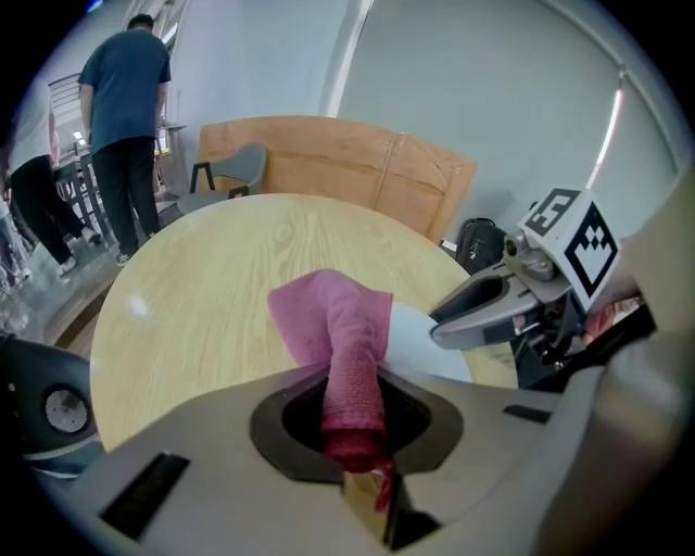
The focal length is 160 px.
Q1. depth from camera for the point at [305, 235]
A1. Maybe 26.4 cm.

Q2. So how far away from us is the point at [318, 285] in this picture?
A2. Close to 14.3 cm.

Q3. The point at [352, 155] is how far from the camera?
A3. Around 72.6 cm.

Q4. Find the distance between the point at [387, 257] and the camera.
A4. The point at [387, 257] sits about 27.3 cm away.

